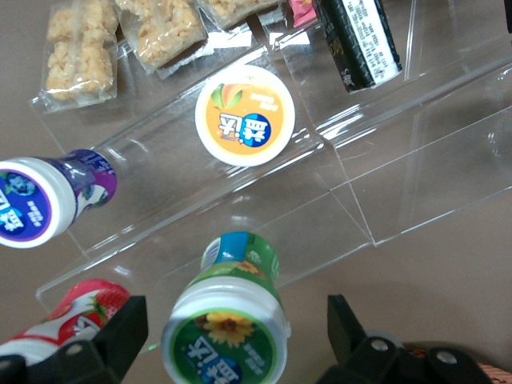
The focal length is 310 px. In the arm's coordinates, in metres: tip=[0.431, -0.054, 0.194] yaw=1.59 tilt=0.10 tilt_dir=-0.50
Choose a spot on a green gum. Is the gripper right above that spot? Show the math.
Green gum: at (226, 342)
Where the gripper would land: (240, 298)
Gap right in the picture ≈ -0.002 m
Gap up in the picture ≈ -0.004 m
Picture right, in the arm's axes = (cos(yaw), sin(yaw)) = (cos(1.59), sin(1.59)) = (-0.019, 1.000)
Picture up, in the arm's axes = (-sin(yaw), cos(yaw)) = (-1.000, -0.019)
Move = gap right × picture right + gap up × picture up = -0.002 × (-0.019, 1.000) + (-0.004) × (-1.000, -0.019) = (0.004, -0.002) m
Target = tip + move = (0.431, -0.054) + (0.004, -0.002) = (0.435, -0.056) m
Distance to move = √(0.004² + (-0.002)²) = 0.004 m
Lined up (within 0.02 m)? 0.004 < 0.02, so yes
